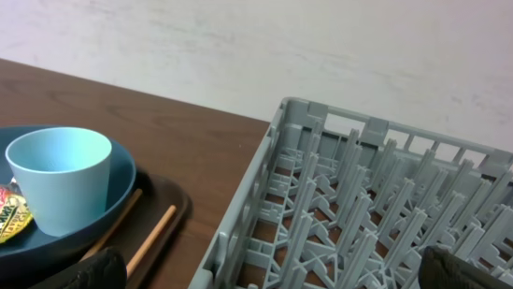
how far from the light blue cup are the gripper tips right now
275 mm
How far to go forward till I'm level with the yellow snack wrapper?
155 mm
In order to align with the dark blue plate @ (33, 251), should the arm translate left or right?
left
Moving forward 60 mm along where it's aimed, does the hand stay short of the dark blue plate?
yes
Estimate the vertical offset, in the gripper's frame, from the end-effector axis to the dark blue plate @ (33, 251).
down: 79 mm
